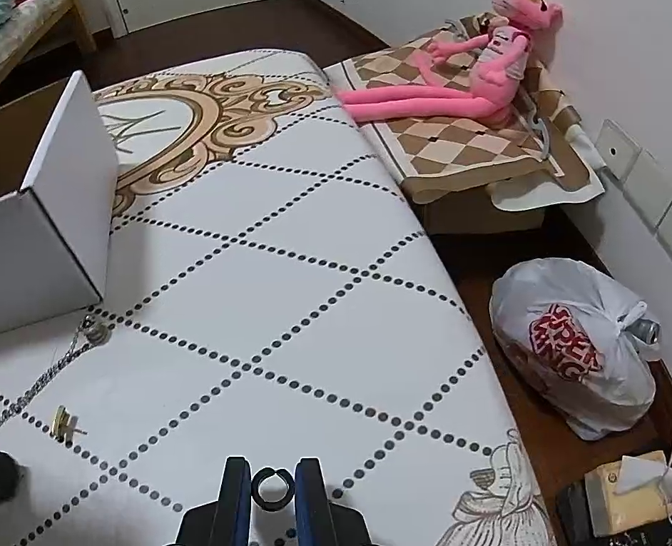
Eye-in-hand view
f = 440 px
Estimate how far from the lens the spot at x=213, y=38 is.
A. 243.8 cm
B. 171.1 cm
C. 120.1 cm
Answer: B. 171.1 cm
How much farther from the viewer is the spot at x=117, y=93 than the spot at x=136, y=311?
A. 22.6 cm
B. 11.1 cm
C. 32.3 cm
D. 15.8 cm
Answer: D. 15.8 cm
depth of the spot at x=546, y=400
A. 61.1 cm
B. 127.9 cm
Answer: A. 61.1 cm
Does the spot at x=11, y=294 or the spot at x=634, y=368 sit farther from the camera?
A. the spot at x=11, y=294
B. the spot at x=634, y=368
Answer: B. the spot at x=634, y=368
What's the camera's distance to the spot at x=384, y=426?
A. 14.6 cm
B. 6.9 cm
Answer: A. 14.6 cm
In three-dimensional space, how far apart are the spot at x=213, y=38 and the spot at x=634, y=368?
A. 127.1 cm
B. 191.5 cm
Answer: B. 191.5 cm
